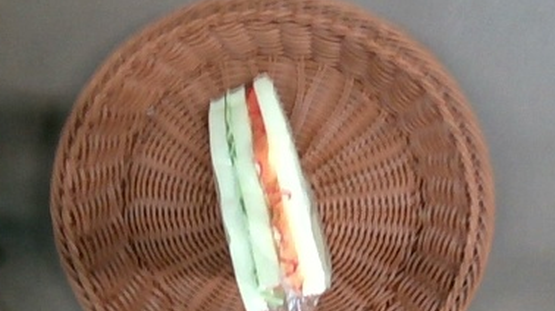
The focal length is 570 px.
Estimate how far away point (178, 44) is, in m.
0.358
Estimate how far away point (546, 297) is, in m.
0.444
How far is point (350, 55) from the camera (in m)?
0.360
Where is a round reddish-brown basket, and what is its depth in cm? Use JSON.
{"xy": [407, 147], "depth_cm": 40.1}
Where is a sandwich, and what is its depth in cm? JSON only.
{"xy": [267, 198], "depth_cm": 33.2}
